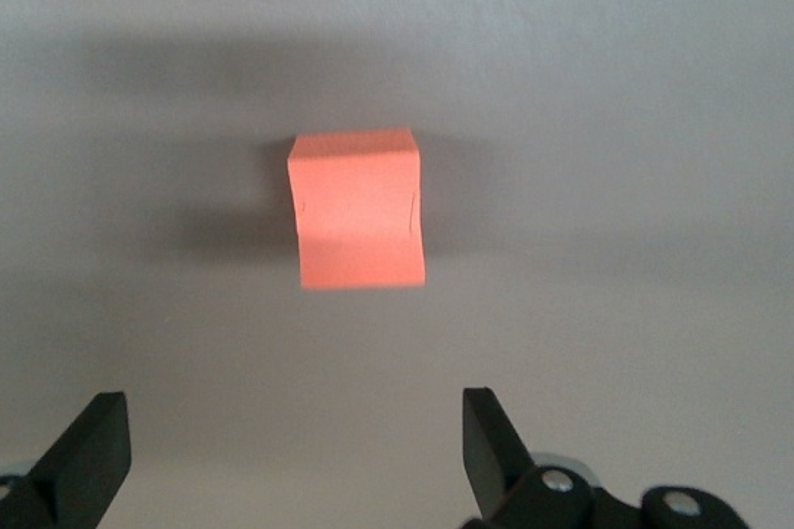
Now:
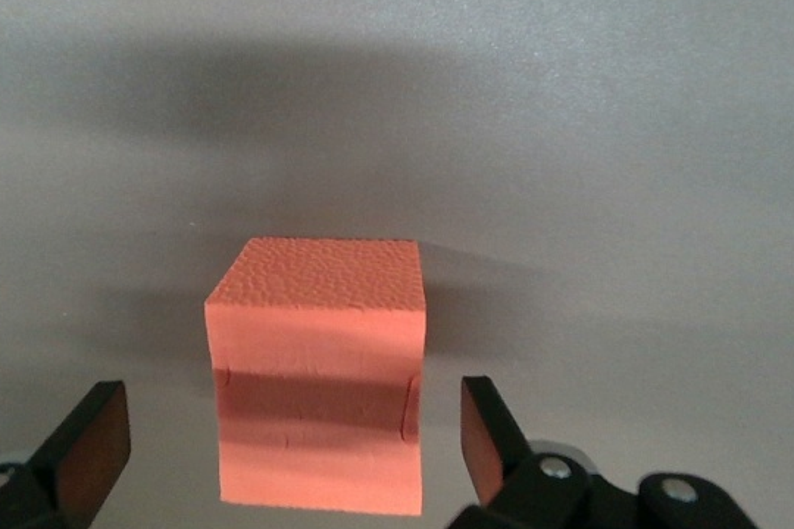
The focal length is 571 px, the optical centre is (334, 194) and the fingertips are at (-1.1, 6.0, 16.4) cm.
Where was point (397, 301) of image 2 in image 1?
[401, 149]
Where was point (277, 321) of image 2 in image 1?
[333, 170]
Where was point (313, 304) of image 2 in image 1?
[354, 158]
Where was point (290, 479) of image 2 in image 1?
[346, 272]
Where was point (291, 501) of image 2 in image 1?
[347, 281]
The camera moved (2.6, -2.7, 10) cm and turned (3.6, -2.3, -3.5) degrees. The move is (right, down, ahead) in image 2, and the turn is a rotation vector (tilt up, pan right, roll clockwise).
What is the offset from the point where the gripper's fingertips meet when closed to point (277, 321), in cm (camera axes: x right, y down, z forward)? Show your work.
Match in image 1: (333, 170)
Lens distortion: small
Corrected for the turn = (333, 170) rotated by (-3.6, 2.3, 3.5) degrees = (356, 207)
Shift in y = 207 - 321 = -114 px
Pixels from centre = 207 - 194 = 13 px
Depth = (focal length * move down - pixels from centre * move ahead) / shift = (571 * (-2.7) - 13 * 10) / (-114) = (-1541.7 - 130) / (-114) = -1671.7 / (-114) = 14.7 cm
Right of the camera = (x - centre x) * depth / focal length = (277 - 334) * 14.7 / 571 = -1.5 cm
Down from the camera = (y - centre y) * depth / focal length = (321 - 194) * 14.7 / 571 = 3.3 cm
From the fingertips = (right, down, depth) - fingertips = (-1.5, 3.3, 14.7) - (-1.1, 6.0, 16.4) = (-0.4, -2.7, -1.7) cm
Is that point where the fingertips would close? no
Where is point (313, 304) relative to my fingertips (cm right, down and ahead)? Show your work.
Match in image 1: (354, 158)
Lens distortion: small
Corrected for the turn = (354, 158) rotated by (-3.6, 2.3, 3.5) degrees = (378, 196)
Shift in y = 196 - 304 = -108 px
Pixels from centre = 196 - 194 = 2 px
Depth = (focal length * move down - pixels from centre * move ahead) / shift = (571 * (-2.7) - 2 * 10) / (-108) = (-1541.7 - 20) / (-108) = -1561.7 / (-108) = 14.5 cm
Right of the camera = (x - centre x) * depth / focal length = (313 - 334) * 14.5 / 571 = -0.5 cm
Down from the camera = (y - centre y) * depth / focal length = (304 - 194) * 14.5 / 571 = 2.8 cm
From the fingertips = (right, down, depth) - fingertips = (-0.5, 2.8, 14.5) - (-1.1, 6.0, 16.4) = (0.6, -3.2, -1.9) cm
Is that point where the fingertips would close? no
